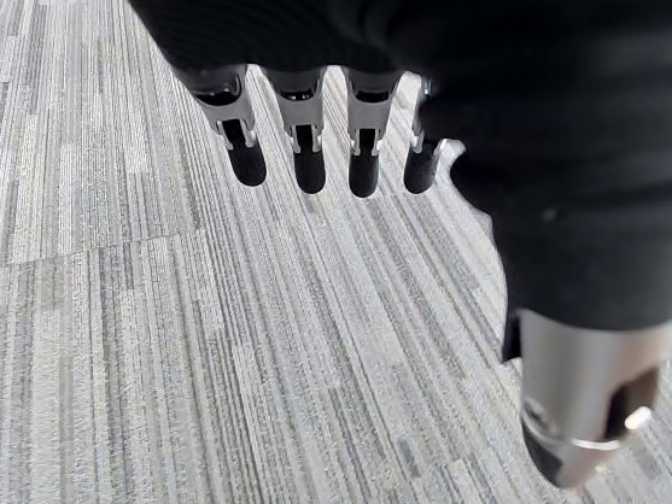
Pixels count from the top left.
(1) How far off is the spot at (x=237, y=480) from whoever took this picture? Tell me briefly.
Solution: Seen from the camera, the spot at (x=237, y=480) lies at a depth of 17.9 inches.
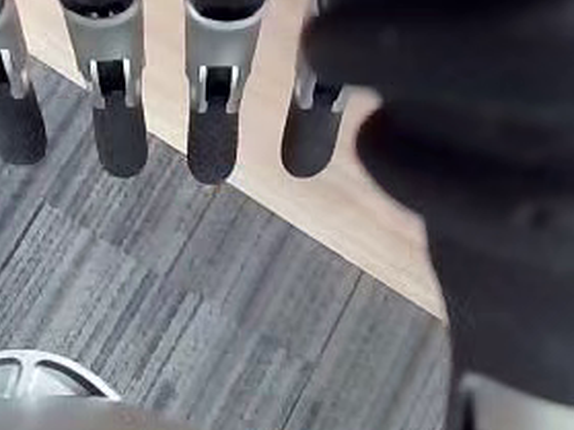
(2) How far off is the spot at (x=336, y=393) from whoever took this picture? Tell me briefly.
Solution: Seen from the camera, the spot at (x=336, y=393) lies at a depth of 25.5 inches.
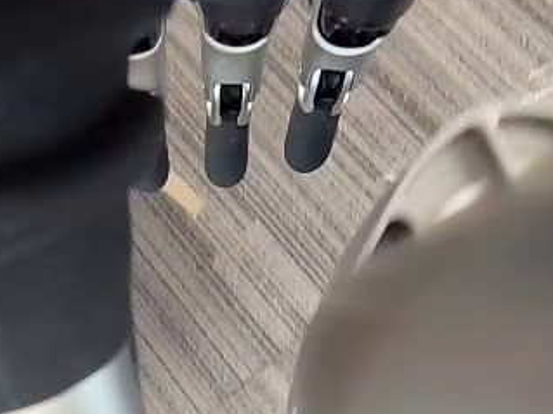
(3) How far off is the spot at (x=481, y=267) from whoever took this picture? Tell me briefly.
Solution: Seen from the camera, the spot at (x=481, y=267) lies at a depth of 4.4 inches.
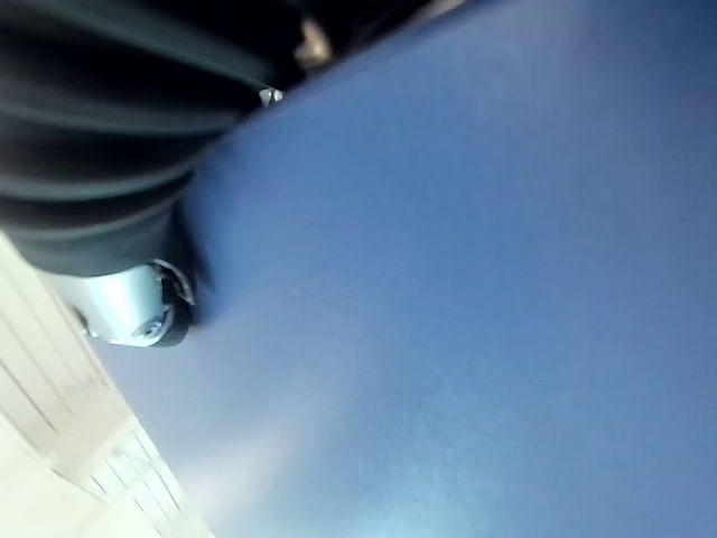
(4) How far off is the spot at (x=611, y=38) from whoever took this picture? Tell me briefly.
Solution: Seen from the camera, the spot at (x=611, y=38) lies at a depth of 2.9 inches.
